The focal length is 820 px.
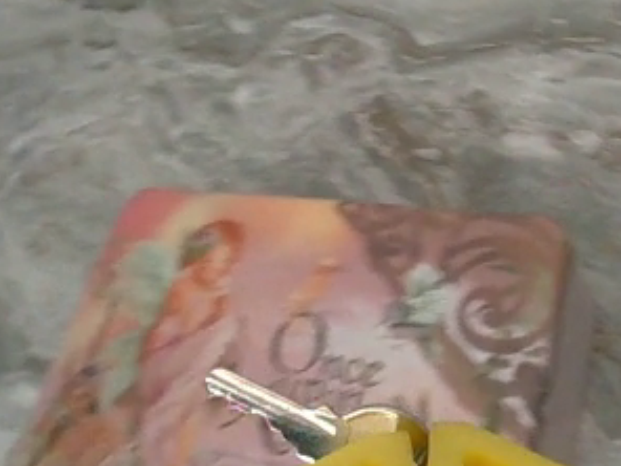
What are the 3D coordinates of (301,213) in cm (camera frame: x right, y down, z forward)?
(-0.4, -1.0, 39.7)

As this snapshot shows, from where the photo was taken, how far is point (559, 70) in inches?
18.25

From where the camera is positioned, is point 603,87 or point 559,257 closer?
point 559,257

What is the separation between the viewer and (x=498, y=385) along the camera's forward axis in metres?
0.32

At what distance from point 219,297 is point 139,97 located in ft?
0.92

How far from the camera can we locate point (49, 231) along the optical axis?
60.9 cm

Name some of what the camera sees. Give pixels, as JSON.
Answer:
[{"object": "key", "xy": [271, 406]}]

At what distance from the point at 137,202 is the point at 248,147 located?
12.2 centimetres

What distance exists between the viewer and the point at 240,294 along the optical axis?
1.289 ft

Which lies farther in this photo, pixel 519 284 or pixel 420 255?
pixel 420 255

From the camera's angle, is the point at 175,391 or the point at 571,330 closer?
the point at 571,330

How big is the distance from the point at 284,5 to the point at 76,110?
186mm

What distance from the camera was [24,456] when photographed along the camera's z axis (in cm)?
41.1

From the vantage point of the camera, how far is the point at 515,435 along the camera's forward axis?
304 mm

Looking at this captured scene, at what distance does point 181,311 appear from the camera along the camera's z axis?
0.41 meters

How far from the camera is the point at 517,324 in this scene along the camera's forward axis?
1.053ft

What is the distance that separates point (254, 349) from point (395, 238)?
8.0cm

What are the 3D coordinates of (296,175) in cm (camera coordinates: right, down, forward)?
(-0.8, -3.7, 52.4)
